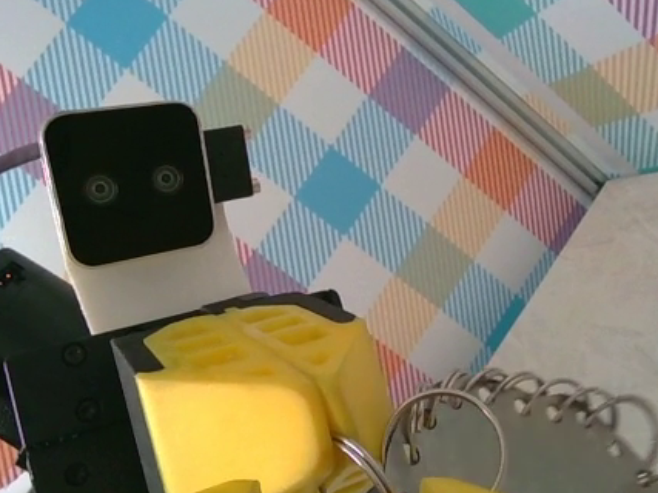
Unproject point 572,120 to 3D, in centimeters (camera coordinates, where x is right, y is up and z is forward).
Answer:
(33.2, 17.1, 83.3)

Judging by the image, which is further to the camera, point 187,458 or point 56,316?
point 56,316

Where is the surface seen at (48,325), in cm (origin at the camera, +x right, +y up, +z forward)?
(-10.5, -3.0, 22.5)

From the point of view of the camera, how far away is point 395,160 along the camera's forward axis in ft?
2.783

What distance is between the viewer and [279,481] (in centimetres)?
10.0

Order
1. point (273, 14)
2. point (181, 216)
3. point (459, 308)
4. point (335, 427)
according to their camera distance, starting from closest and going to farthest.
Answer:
point (335, 427)
point (181, 216)
point (273, 14)
point (459, 308)

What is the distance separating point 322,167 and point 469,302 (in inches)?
11.30

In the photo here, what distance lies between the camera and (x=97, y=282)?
0.165m

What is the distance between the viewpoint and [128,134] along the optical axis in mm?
164

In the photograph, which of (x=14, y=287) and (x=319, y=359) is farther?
(x=14, y=287)

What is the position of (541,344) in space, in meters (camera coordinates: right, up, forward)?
(0.260, -0.120, 0.734)

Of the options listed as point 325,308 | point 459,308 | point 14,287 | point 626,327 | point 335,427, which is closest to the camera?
point 335,427

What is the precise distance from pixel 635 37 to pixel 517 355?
0.385 m

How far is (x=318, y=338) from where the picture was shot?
0.424ft

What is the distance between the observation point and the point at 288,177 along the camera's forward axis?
2.664 feet

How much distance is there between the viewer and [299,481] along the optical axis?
99mm

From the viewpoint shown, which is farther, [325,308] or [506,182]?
[506,182]

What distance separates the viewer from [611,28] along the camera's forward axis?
0.649m

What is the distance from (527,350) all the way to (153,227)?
2.189 feet

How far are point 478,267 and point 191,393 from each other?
0.808 m

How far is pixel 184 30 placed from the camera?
78.5cm

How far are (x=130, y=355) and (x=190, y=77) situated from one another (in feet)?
2.337

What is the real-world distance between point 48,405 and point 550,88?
2.576 feet
